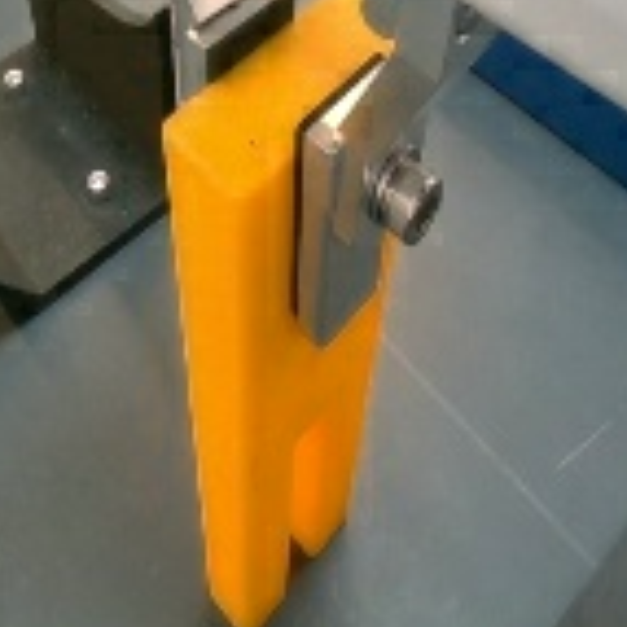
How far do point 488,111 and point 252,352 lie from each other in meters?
0.256

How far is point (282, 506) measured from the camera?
7.85 inches

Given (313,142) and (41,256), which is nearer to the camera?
(313,142)

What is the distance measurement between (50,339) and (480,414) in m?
0.177

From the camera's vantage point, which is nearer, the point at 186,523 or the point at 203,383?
the point at 203,383

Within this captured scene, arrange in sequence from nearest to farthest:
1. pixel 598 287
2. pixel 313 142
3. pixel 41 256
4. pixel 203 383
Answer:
pixel 313 142, pixel 203 383, pixel 41 256, pixel 598 287

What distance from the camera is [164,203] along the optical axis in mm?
313

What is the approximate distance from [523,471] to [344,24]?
0.168m

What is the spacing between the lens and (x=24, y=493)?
0.800 feet

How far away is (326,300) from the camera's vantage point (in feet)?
0.475

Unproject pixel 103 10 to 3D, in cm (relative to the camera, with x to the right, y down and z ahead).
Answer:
(-8.9, -9.6, 29.1)

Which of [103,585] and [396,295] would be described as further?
[396,295]

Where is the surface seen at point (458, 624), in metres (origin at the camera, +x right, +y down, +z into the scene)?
(0.050, 0.080, 0.234)

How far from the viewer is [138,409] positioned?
266mm

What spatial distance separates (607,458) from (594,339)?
4.4 centimetres

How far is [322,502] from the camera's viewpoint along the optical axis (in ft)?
0.749

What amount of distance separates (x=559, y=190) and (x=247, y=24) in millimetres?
243

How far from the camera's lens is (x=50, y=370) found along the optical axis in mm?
271

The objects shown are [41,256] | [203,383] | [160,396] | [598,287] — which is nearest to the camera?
[203,383]

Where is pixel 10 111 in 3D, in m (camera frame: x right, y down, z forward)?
(-0.150, -0.075, 0.334)

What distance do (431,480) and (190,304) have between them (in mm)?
141

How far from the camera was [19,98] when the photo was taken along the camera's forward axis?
0.339 meters

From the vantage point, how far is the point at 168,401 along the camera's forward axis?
269 mm
